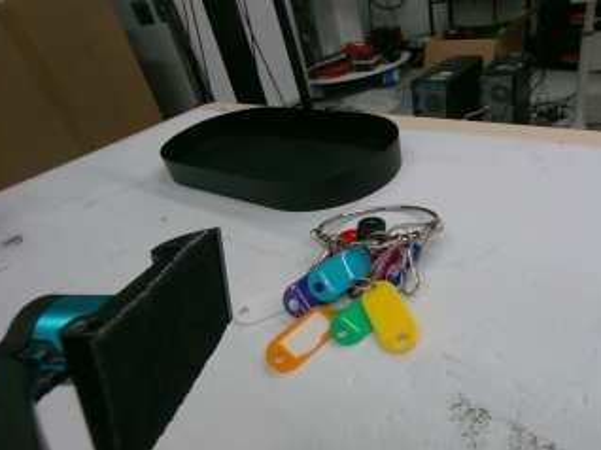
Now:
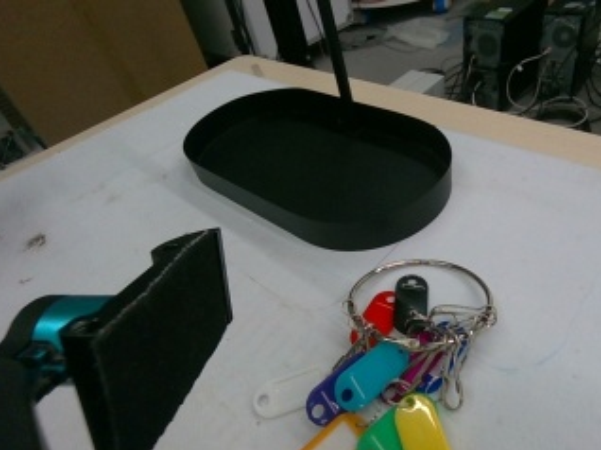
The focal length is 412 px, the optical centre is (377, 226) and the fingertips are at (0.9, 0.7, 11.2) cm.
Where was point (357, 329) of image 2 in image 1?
[324, 247]
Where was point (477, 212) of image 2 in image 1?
[424, 174]
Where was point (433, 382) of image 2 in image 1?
[393, 279]
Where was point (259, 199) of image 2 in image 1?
[232, 176]
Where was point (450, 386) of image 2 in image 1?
[408, 277]
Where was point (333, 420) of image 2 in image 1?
[307, 312]
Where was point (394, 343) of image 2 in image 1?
[357, 245]
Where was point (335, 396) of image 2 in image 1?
[308, 287]
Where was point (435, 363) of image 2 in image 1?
[394, 262]
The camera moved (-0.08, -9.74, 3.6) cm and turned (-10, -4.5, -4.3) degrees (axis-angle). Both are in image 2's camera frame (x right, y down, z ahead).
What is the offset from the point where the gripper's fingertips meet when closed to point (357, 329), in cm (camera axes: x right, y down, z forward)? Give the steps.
Same point in image 1: (324, 247)
Lens distortion: small
With the camera's turn undone = (324, 247) rotated by (10, 4.5, 4.3) degrees = (358, 172)
Parallax in y = 172 − 329 = -157 px
Pixels from centre = 172 − 226 = -54 px
Depth = (focal length × move down − pixels from centre × move ahead) ÷ parallax = (412 × (-9.74) − (-54) × 3.6) ÷ (-157) = (-4012.88 − (-194.4)) ÷ (-157) = -3818.48 ÷ (-157) = 24.3 cm
Right of the camera = (x − centre x) × depth ÷ focal length = (357 − 377) × 24.3 ÷ 412 = -1.2 cm
Down from the camera = (y − centre y) × depth ÷ focal length = (329 − 226) × 24.3 ÷ 412 = 6.1 cm
From the fingertips = (right, down, depth) − fingertips = (-1.2, 6.1, 24.3) − (0.9, 0.7, 11.2) = (-2.1, 5.4, 13.1) cm
Would closing now pinch that exact spot? no
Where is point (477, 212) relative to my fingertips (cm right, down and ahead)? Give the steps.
Same point in image 1: (424, 174)
Lens distortion: small
With the camera's turn undone = (424, 174) rotated by (10, 4.5, 4.3) degrees = (466, 103)
Parallax in y = 103 − 212 = -109 px
Pixels from centre = 103 − 226 = -123 px
Depth = (focal length × move down − pixels from centre × move ahead) ÷ parallax = (412 × (-9.74) − (-123) × 3.6) ÷ (-109) = (-4012.88 − (-442.8)) ÷ (-109) = -3570.08 ÷ (-109) = 32.8 cm
Right of the camera = (x − centre x) × depth ÷ focal length = (477 − 377) × 32.8 ÷ 412 = 8.0 cm
Down from the camera = (y − centre y) × depth ÷ focal length = (212 − 226) × 32.8 ÷ 412 = -1.1 cm
From the fingertips = (right, down, depth) − fingertips = (8.0, -1.1, 32.8) − (0.9, 0.7, 11.2) = (7.1, -1.8, 21.6) cm
Would closing now pinch that exact spot? no
